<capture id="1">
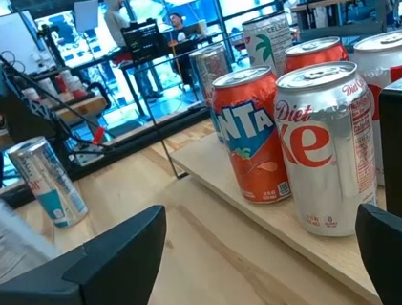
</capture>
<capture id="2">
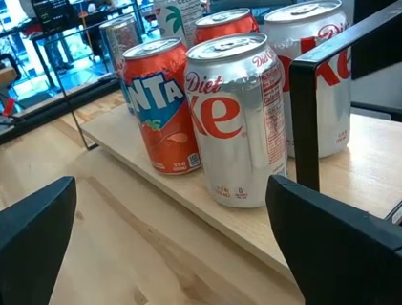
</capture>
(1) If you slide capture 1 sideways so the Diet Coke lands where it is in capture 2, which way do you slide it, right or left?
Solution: left
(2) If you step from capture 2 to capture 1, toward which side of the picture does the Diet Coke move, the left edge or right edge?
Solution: right edge
